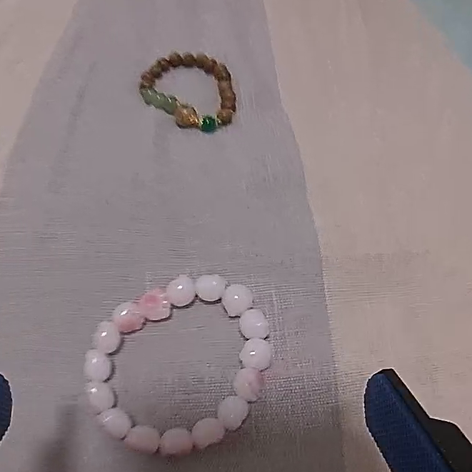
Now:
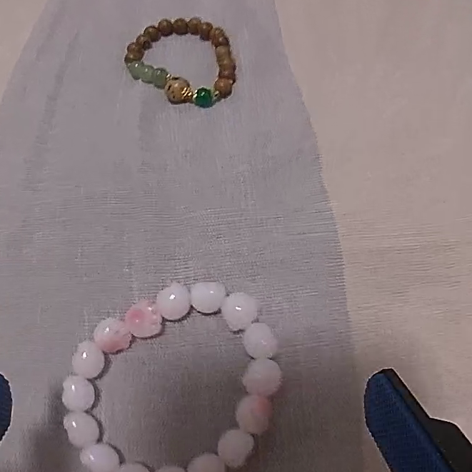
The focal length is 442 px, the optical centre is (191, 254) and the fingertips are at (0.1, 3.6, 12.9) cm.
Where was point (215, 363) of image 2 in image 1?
[215, 343]
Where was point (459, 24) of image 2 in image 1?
[435, 69]
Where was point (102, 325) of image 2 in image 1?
[120, 308]
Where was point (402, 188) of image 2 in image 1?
[376, 208]
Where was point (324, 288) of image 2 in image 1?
[309, 286]
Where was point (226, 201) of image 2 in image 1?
[228, 212]
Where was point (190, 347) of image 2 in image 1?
[194, 329]
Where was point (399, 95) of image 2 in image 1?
[377, 130]
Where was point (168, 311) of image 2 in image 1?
[176, 299]
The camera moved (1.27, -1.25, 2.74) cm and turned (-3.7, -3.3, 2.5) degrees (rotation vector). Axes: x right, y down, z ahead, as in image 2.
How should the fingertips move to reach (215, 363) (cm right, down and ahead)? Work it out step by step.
Match in image 1: (215, 343)
Lens distortion: small
Without the rotation = (215, 343) rotated by (3.7, 3.3, -2.5) degrees = (243, 312)
Disparity in y = 312 - 363 = -51 px
Pixels from centre = 312 - 254 = 58 px
Depth = (focal length * move down - pixels from centre * move ahead) / disparity = (442 * (-1.25) - 58 * 2.74) / (-51) = (-552.5 - 158.92) / (-51) = -711.42 / (-51) = 13.9 cm
Right of the camera = (x - centre x) * depth / focal length = (215 - 191) * 13.9 / 442 = 0.8 cm
Down from the camera = (y - centre y) * depth / focal length = (363 - 254) * 13.9 / 442 = 3.4 cm
Offset = (right, down, depth) - fingertips = (0.8, 3.4, 13.9) - (0.1, 3.6, 12.9) = (0.7, -0.2, 1.0) cm
Between the fingers? maybe
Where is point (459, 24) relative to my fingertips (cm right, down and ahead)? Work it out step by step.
Match in image 1: (435, 69)
Lens distortion: too large to triangulate
Depth by eye ≈ 19.9 cm
Right of the camera ≈ 15.8 cm
Down from the camera ≈ -13.6 cm
Offset = (right, down, depth) - fingertips = (15.8, -13.6, 19.9) - (0.1, 3.6, 12.9) = (15.7, -17.2, 7.0) cm
Between the fingers? no
